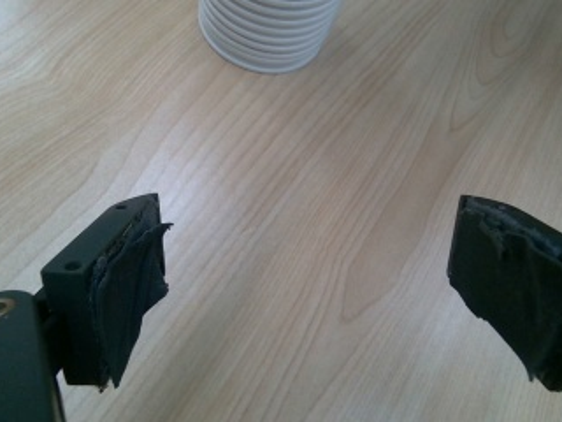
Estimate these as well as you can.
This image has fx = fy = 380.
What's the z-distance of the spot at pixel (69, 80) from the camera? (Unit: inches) Roughly 7.0 in
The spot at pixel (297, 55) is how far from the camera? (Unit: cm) Roughly 19.9 cm
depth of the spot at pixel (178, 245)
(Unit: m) Roughly 0.162 m
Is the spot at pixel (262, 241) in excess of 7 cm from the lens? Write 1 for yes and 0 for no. 1
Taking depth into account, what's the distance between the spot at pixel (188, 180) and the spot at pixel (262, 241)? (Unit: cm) Roughly 4.4 cm
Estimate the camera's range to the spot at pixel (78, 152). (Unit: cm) Roughly 16.6 cm
